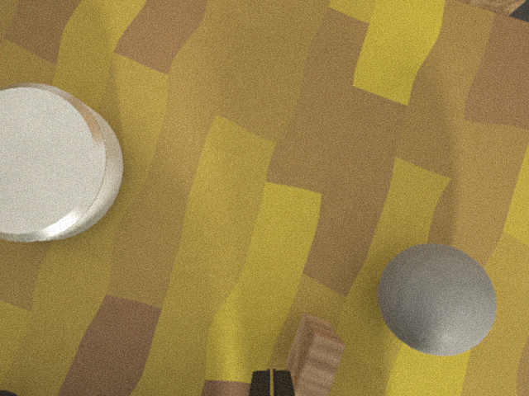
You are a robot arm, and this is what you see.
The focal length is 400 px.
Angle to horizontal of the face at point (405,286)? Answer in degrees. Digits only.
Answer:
51
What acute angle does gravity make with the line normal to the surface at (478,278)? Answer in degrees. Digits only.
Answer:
39
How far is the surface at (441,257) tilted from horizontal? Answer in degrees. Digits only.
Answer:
51
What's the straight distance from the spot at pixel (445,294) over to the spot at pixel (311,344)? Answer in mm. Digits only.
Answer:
65
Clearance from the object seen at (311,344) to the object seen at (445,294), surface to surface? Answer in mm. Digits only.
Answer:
26
